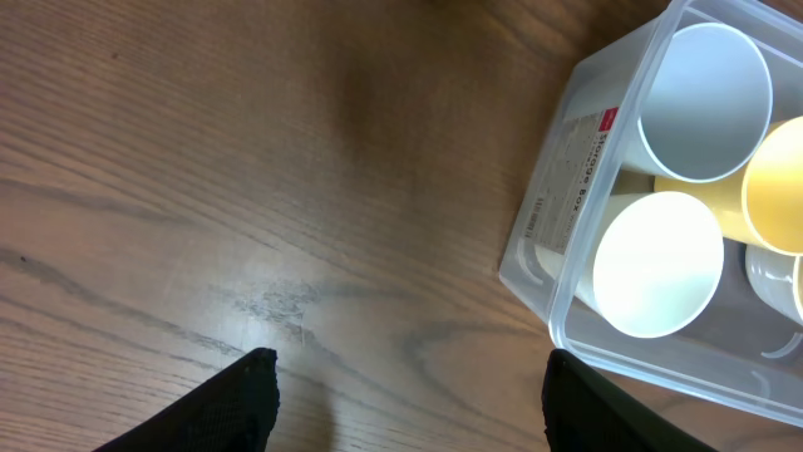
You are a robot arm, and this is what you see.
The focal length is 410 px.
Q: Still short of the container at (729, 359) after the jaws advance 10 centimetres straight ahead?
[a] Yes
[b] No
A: [a] Yes
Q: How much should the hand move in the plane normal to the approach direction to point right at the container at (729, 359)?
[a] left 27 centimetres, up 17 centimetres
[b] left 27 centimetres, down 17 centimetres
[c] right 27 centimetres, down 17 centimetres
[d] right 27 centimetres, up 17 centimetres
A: [c] right 27 centimetres, down 17 centimetres
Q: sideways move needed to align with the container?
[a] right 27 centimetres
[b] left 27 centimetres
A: [a] right 27 centimetres
